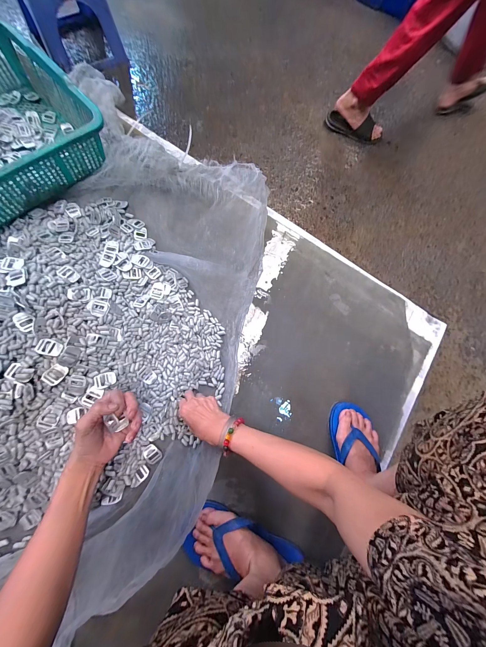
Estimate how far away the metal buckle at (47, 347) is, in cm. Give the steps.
Edges: (36, 344), (62, 350)
Physical size ≈ 4.9 cm
Apparent size = sqrt((62 - 36)^2 + (350 - 344)^2) = 27 px
Focal length ≈ 240 px
Distance = focal length * physical size / apparent size = 240 * 4.9 / 27 = 43.6 cm
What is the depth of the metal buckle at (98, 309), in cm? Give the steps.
Edges: (86, 307), (109, 307)
Physical size ≈ 4.9 cm
Apparent size = 109 - 86 = 23 px
Distance = focal length * physical size / apparent size = 240 * 4.9 / 23 = 51.1 cm
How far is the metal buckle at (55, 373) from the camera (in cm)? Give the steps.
Edges: (46, 384), (66, 367)
Physical size ≈ 4.9 cm
Apparent size = sqrt((66 - 46)^2 + (384 - 367)^2) = 26 px
Distance = focal length * physical size / apparent size = 240 * 4.9 / 26 = 45.2 cm
